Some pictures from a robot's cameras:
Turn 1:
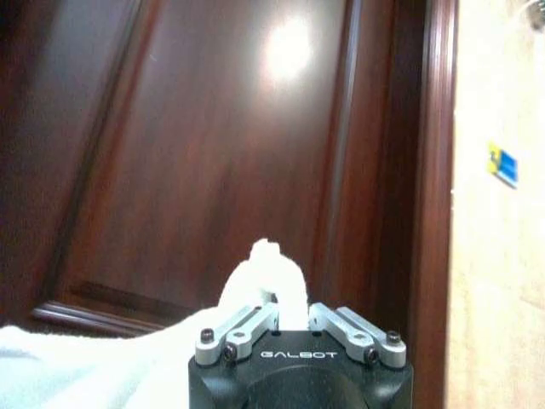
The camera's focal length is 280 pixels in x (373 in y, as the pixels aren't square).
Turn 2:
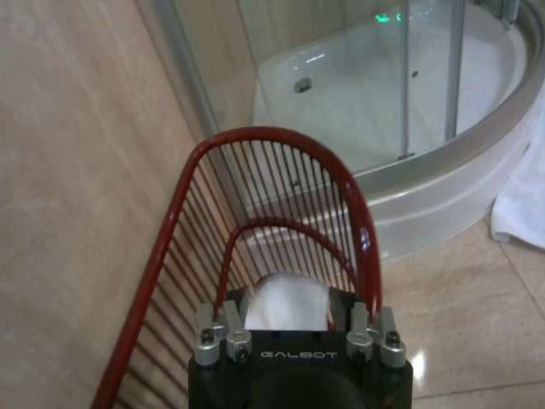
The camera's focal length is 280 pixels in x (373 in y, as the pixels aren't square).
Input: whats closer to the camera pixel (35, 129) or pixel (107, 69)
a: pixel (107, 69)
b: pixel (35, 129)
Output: b: pixel (35, 129)
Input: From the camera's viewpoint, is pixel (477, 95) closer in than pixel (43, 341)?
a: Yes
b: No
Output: b: No
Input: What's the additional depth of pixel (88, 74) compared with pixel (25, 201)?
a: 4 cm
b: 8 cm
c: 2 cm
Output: b: 8 cm
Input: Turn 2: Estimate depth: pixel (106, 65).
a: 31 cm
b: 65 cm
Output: a: 31 cm
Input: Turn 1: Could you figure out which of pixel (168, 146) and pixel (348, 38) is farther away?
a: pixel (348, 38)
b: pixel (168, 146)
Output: a: pixel (348, 38)
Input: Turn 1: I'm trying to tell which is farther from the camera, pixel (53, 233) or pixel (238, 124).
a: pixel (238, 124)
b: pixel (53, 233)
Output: a: pixel (238, 124)
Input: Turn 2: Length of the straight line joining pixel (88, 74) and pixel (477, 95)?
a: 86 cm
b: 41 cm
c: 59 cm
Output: a: 86 cm
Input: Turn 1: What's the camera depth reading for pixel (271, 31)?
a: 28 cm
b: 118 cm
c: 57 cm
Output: c: 57 cm
